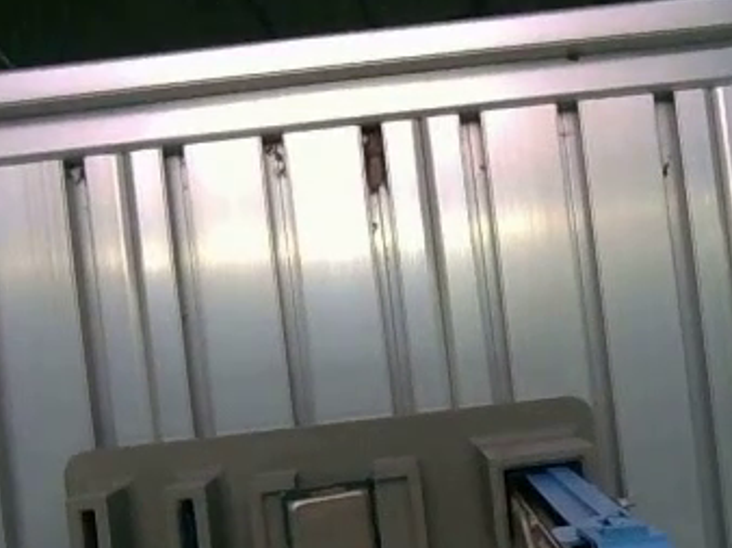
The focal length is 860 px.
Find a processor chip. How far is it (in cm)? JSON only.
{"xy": [332, 533], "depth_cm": 32.5}
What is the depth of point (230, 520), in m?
0.331
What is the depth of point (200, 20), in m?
1.182
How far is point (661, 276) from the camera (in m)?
0.349
